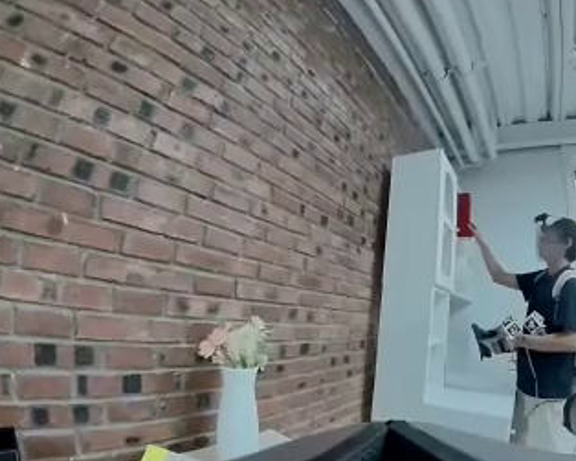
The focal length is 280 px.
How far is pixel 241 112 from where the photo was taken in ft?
2.69

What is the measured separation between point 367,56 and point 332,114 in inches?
22.20

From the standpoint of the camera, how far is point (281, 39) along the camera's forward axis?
0.94 metres

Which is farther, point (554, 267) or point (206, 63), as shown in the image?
point (554, 267)

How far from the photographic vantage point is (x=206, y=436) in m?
0.62

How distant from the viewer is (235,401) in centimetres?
51.7

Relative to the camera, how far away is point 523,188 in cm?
175.0

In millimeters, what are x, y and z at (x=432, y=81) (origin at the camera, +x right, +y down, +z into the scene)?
(804, -948, 1471)

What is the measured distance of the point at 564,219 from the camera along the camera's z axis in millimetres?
937

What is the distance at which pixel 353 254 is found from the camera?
1.14 m

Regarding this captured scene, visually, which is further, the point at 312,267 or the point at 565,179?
the point at 565,179

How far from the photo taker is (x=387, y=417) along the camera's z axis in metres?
0.95

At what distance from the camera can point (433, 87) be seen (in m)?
1.51

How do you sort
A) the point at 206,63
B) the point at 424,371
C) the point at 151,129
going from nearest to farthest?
the point at 151,129, the point at 206,63, the point at 424,371

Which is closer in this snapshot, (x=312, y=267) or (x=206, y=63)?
(x=206, y=63)

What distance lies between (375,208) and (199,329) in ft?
3.12

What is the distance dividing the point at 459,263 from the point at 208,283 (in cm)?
137.7

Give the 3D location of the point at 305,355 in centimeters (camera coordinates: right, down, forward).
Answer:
(4.3, 42.2, 89.5)

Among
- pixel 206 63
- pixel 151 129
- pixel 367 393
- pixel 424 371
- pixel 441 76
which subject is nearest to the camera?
pixel 151 129

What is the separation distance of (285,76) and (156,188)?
590 millimetres

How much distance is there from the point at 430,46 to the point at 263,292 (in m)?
1.47

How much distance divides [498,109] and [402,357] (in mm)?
2219

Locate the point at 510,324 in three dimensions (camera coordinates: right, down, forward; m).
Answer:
(0.977, 0.404, 0.917)
